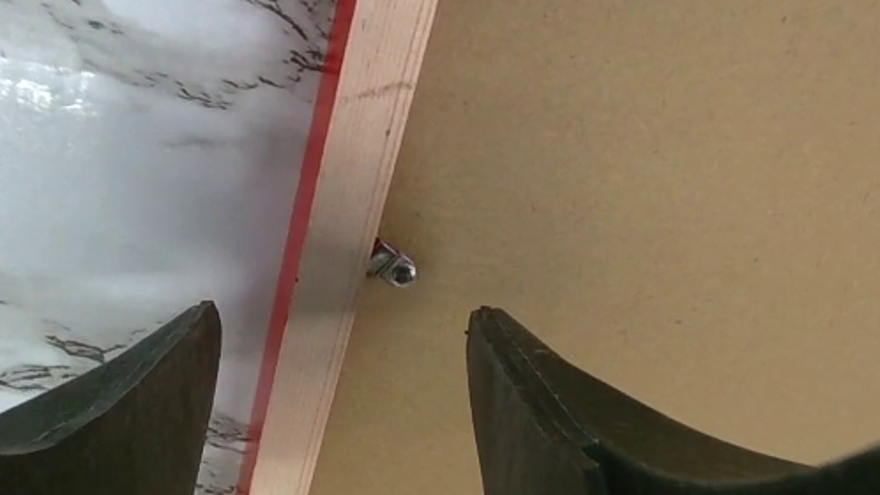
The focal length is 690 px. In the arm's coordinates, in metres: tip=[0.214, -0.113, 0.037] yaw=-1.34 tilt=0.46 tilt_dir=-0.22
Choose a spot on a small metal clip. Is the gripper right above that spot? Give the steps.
Small metal clip: pixel (394, 266)
Going straight down, the gripper lands at: (334, 283)
Gap right in the image ~ 0.016 m
Gap up in the image ~ 0.000 m
Image right, in the arm's axes = (cos(yaw), sin(yaw)) = (cos(-1.34), sin(-1.34)) = (0.229, -0.973)
Image up, in the arm's axes = (-sin(yaw), cos(yaw)) = (0.973, 0.229)
Move = gap right * image right + gap up * image up = 0.016 * (0.229, -0.973) + 0.000 * (0.973, 0.229) = (0.004, -0.016) m
New position = tip + move = (0.214, -0.113) + (0.004, -0.016) = (0.218, -0.129) m
Distance to move = sqrt(0.004**2 + (-0.016)**2) = 0.016 m
Lined up (within 0.02 m)? 0.016 < 0.02, so yes
